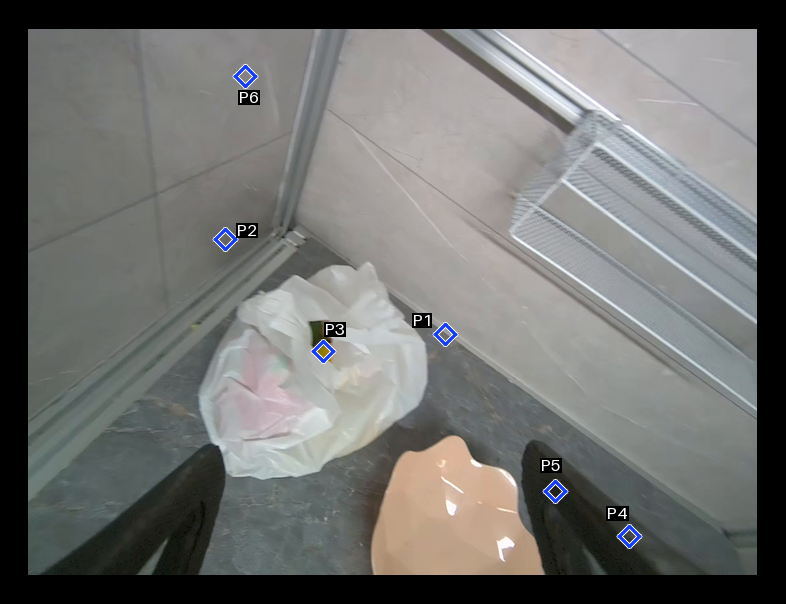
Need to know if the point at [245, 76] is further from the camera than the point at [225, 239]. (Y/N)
N

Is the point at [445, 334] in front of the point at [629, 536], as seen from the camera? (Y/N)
N

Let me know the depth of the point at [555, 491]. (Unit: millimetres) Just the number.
81

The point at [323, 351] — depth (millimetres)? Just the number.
388

